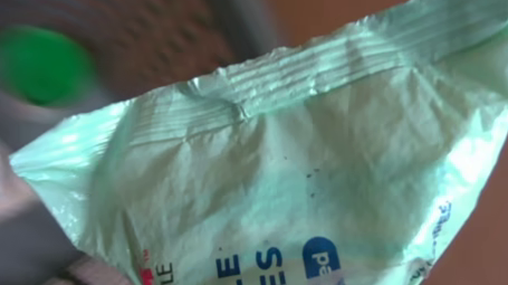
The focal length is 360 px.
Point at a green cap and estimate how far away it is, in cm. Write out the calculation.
Pixel: (42, 60)
Edge pixels: (22, 98), (57, 33)
Size in pixels = √((57 - 22)² + (98 - 33)²) = 74 px
Real size ≈ 6.5 cm
Depth = focal length × real size / size in pixels = 360 × 6.5 / 74 = 31.6 cm
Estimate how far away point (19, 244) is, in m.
0.355
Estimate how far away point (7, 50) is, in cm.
30.6
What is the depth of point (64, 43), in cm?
32.2
